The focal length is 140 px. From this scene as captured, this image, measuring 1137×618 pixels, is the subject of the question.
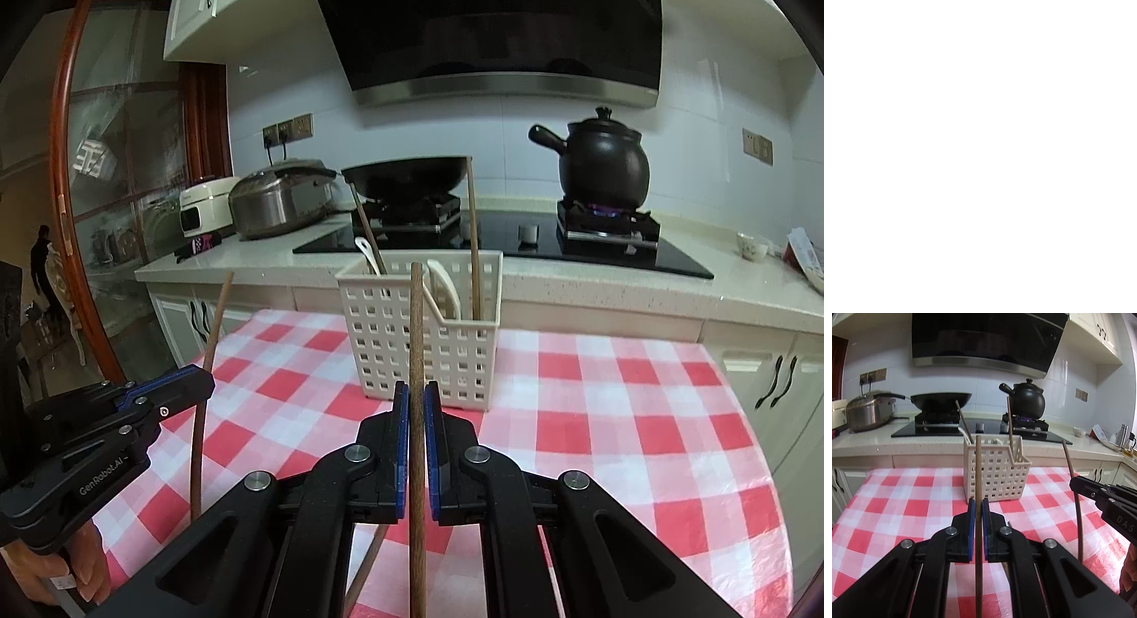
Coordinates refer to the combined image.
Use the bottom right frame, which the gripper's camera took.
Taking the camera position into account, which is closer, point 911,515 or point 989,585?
point 989,585

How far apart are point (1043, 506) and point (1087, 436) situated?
1.11 meters

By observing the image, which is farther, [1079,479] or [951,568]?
[951,568]

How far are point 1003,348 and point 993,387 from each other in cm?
31.0

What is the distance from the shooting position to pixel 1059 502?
1.187 feet

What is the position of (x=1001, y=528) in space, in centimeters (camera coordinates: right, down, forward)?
(1.0, 3.8, 8.1)

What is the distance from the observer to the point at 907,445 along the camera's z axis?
409 millimetres

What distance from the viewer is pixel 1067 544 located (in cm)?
23.1

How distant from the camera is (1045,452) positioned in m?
0.51

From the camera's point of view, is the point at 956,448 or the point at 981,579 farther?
the point at 956,448

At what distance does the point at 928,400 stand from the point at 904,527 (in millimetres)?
507

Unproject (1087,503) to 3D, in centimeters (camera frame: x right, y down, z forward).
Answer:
(32.3, 11.5, 35.5)

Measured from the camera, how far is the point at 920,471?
0.45 m

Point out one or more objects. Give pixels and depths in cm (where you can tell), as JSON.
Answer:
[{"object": "white slotted basket", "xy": [993, 474], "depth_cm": 30.7}, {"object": "red-and-white checked table", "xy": [897, 501], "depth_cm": 30.6}, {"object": "black wok", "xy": [942, 399], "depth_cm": 54.8}, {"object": "brown chopstick", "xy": [979, 465]}, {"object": "steel pressure cooker", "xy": [868, 411], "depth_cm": 51.7}]

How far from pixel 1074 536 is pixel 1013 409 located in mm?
638

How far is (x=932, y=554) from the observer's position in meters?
0.06

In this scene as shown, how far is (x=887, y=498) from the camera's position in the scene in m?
0.31

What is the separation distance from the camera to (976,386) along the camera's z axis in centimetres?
89.6
